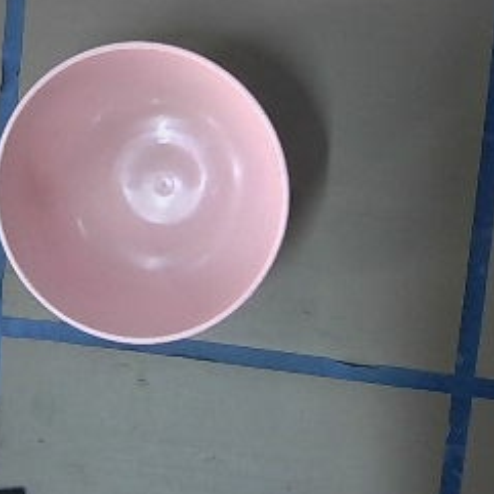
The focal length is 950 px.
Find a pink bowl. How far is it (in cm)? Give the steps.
Pixel: (138, 189)
Endpoints: (73, 58), (208, 327)
Size in pixels = sqrt((208 - 73)^2 + (327 - 58)^2) = 301 px
Physical size: about 13.4 cm
Depth = focal length * physical size / size in pixels = 950 * 13.4 / 301 = 42.3 cm
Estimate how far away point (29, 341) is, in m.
0.487
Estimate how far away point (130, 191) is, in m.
0.467
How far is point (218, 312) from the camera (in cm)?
41.9
